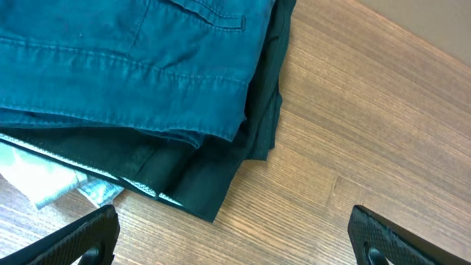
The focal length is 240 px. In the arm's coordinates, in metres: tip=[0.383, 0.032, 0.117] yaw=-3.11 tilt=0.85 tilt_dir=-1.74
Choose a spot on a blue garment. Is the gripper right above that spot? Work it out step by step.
Blue garment: at (141, 65)
Where the gripper would land: (208, 220)
Gap right in the picture ≈ -0.052 m
Gap up in the picture ≈ 0.089 m
Picture right, in the arm's axes = (cos(yaw), sin(yaw)) = (cos(-3.11), sin(-3.11)) = (-1.000, -0.032)
Picture up, in the arm's axes = (-sin(yaw), cos(yaw)) = (0.032, -1.000)
Move = gap right × picture right + gap up × picture up = -0.052 × (-1.000, -0.032) + 0.089 × (0.032, -1.000) = (0.055, -0.087) m
New position = tip + move = (0.383, 0.032) + (0.055, -0.087) = (0.438, -0.055) m
Distance to move = √(0.055² + (-0.087)²) = 0.103 m
Lined up (within 0.02 m)? 0.103 ≥ 0.02, so no
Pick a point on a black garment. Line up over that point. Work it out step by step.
Black garment: at (156, 165)
Where the gripper would land: (208, 220)
Gap right in the picture ≈ -0.039 m
Gap up in the picture ≈ 0.032 m
Picture right, in the arm's axes = (cos(yaw), sin(yaw)) = (cos(-3.11), sin(-3.11)) = (-1.000, -0.032)
Picture up, in the arm's axes = (-sin(yaw), cos(yaw)) = (0.032, -1.000)
Move = gap right × picture right + gap up × picture up = -0.039 × (-1.000, -0.032) + 0.032 × (0.032, -1.000) = (0.040, -0.031) m
New position = tip + move = (0.383, 0.032) + (0.040, -0.031) = (0.423, 0.001) m
Distance to move = √(0.040² + (-0.031)²) = 0.051 m
Already lined up (within 0.02 m)? 0.051 ≥ 0.02, so no
